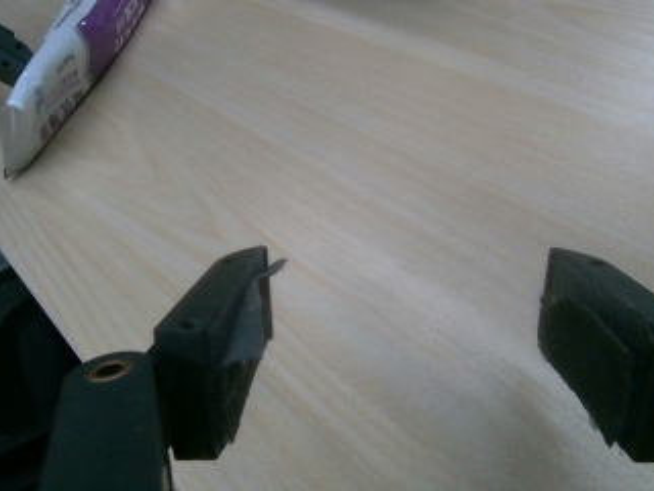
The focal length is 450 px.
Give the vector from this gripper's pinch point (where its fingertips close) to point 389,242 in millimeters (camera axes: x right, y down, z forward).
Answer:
(4, -8, 47)

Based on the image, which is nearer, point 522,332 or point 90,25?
point 522,332

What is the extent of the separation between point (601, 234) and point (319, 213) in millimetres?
100

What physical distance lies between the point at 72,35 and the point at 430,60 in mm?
184

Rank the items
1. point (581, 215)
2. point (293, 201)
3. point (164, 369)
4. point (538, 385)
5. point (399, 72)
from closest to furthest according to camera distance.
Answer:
point (164, 369) → point (538, 385) → point (581, 215) → point (293, 201) → point (399, 72)

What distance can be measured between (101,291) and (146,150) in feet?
0.25

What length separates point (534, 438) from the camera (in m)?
0.11

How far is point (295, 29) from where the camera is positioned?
0.25 metres

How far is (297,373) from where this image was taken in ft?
0.46

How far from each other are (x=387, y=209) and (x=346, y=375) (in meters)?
0.06

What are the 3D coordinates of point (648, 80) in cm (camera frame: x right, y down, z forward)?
(13.3, -6.8, 17.2)

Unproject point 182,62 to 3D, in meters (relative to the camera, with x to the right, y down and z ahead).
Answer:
(-0.081, -0.104, 0.259)

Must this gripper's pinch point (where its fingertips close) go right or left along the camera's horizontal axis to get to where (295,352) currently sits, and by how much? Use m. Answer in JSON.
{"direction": "left", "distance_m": 0.028}

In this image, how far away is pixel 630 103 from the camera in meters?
0.17

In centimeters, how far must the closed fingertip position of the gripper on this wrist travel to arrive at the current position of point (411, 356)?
3.6

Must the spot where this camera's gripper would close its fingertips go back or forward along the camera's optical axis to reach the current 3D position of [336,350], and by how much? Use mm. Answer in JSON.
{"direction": "forward", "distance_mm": 30}

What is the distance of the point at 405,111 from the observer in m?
0.19

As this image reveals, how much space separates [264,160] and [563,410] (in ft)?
0.48

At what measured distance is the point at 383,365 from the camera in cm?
13.5

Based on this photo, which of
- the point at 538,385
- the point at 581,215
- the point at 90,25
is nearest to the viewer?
the point at 538,385

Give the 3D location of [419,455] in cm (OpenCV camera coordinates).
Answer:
(2.5, 5.7, 11.8)

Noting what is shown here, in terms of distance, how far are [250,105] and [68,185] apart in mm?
93

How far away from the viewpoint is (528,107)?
179 mm

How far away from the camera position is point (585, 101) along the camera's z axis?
0.569 ft

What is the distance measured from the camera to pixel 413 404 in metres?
0.13

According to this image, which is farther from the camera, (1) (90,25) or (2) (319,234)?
(1) (90,25)

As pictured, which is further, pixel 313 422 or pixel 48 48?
pixel 48 48
